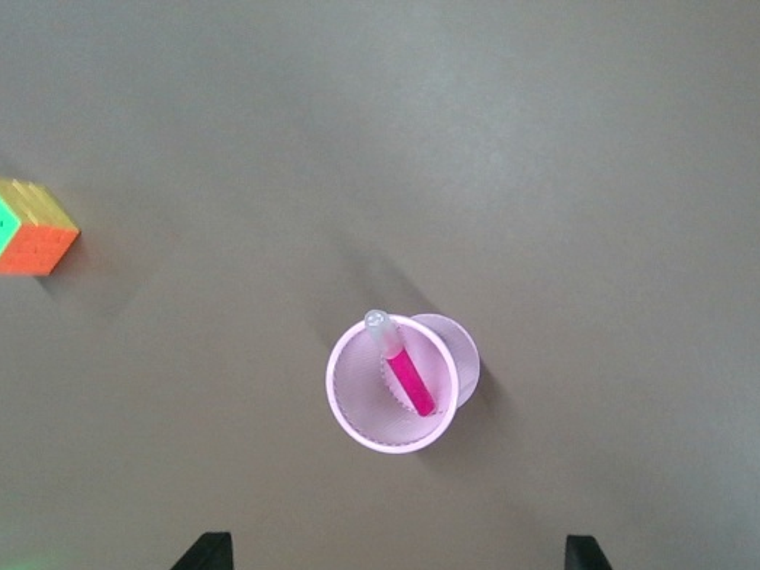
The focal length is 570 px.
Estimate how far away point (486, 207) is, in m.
0.43
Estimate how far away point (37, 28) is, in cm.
50.8
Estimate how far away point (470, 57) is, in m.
0.42
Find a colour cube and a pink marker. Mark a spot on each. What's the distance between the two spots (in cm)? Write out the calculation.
Colour cube: pixel (19, 227), depth: about 46.8 cm
Pink marker: pixel (409, 381), depth: about 39.7 cm
Difference across the image: about 35.3 cm
Depth difference = 46.8 - 39.7 = 7.1 cm
Total distance = sqrt(difference across the image^2 + depth difference^2) = sqrt(35.3^2 + 7.1^2) = 36.0 cm
